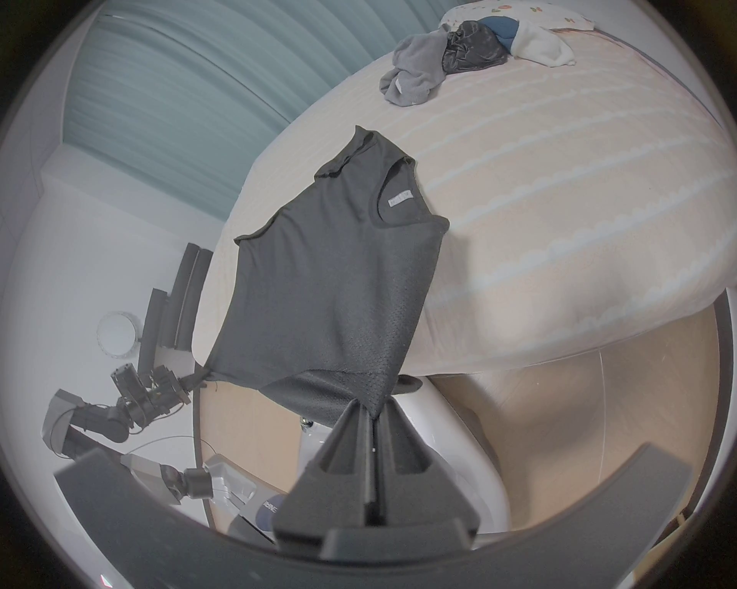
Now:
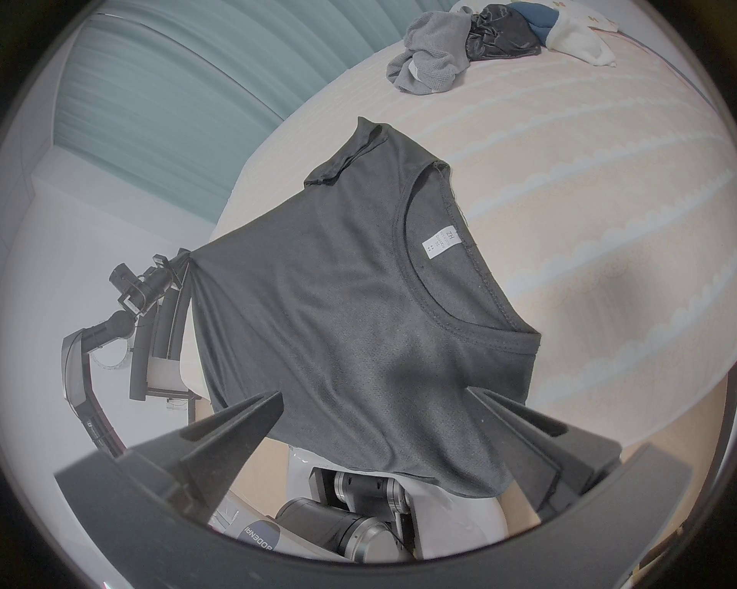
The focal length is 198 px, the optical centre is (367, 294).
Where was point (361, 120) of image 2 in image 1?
[357, 128]
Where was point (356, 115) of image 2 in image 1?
[354, 123]
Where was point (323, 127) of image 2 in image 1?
[327, 131]
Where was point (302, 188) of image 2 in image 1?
[313, 180]
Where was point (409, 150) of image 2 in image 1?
[389, 150]
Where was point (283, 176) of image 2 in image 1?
[294, 172]
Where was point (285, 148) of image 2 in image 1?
[294, 148]
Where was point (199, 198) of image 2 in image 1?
[207, 195]
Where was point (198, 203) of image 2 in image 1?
[206, 199]
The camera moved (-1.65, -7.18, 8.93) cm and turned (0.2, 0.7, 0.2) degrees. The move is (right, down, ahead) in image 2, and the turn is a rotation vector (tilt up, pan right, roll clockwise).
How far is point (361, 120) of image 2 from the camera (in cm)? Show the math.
In image 1: (357, 128)
Lens distortion: too large to triangulate
Depth by eye ≈ 26.8 cm
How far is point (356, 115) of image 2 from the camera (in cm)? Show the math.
In image 1: (354, 123)
Lens distortion: too large to triangulate
Depth by eye ≈ 33.6 cm
